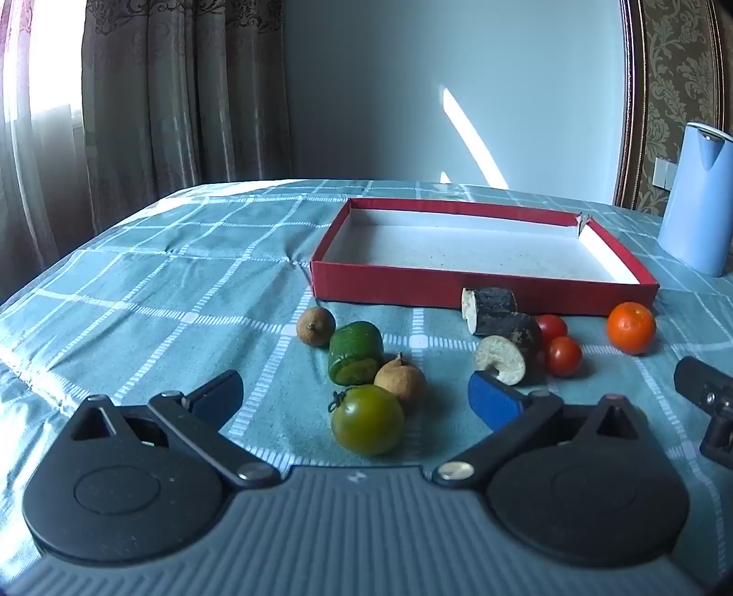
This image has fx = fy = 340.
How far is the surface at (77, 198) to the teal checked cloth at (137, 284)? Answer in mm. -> About 587 mm
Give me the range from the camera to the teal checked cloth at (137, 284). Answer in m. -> About 0.298 m
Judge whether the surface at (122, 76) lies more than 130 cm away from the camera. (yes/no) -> No
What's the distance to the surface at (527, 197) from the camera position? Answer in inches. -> About 22.6 in
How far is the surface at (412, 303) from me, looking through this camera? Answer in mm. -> About 259 mm
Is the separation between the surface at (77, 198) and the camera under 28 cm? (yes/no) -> No
